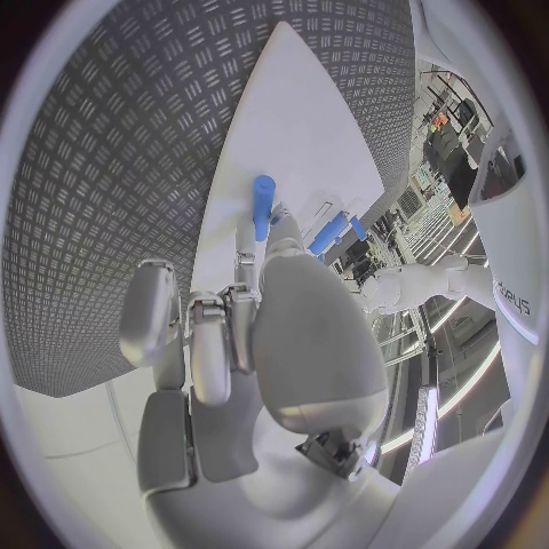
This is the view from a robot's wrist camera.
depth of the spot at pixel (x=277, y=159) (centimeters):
9.1
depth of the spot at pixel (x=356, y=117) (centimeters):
8.9
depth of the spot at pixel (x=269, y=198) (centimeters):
9.9
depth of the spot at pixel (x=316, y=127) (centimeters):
8.4
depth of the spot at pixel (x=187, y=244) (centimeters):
11.1
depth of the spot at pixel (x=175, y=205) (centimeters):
8.0
